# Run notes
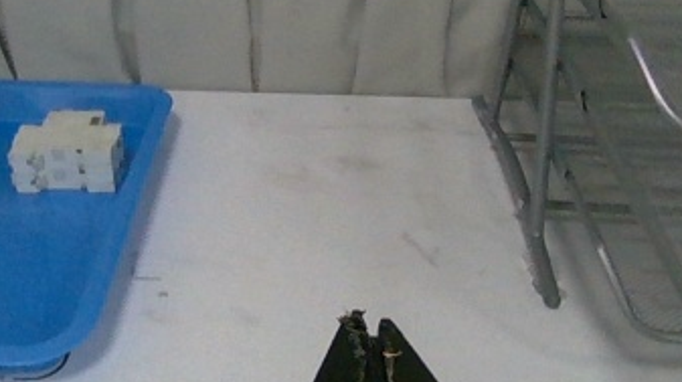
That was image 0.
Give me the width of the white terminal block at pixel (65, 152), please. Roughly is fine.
Approximately 8 cm.
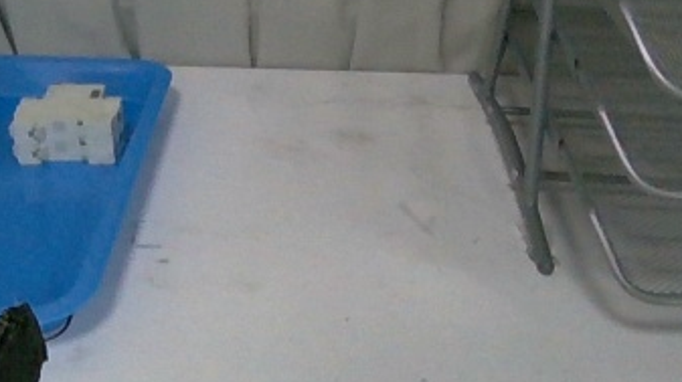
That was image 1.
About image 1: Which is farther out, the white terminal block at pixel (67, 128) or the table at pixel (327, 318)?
Farther: the white terminal block
